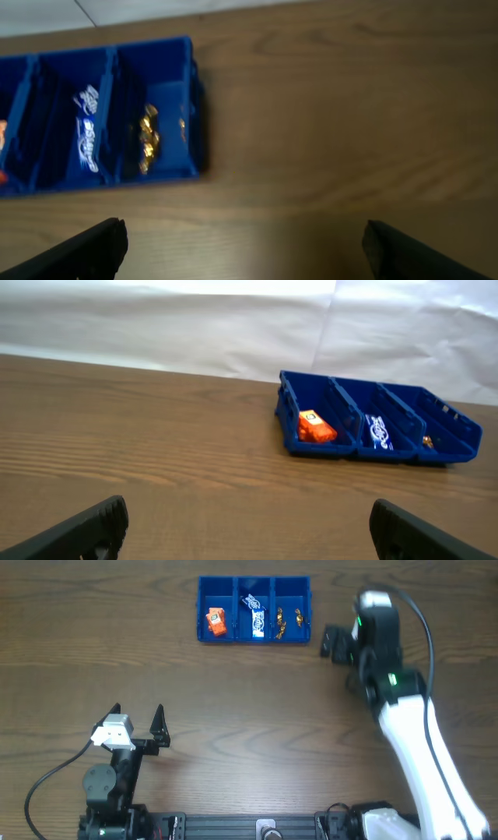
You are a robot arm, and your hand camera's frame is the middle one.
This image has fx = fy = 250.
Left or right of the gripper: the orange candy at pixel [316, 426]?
I'd say right.

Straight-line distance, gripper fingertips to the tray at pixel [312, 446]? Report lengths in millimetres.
I estimate 295 mm.

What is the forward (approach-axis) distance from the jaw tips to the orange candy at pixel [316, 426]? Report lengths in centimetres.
Looks like 28.1 cm.

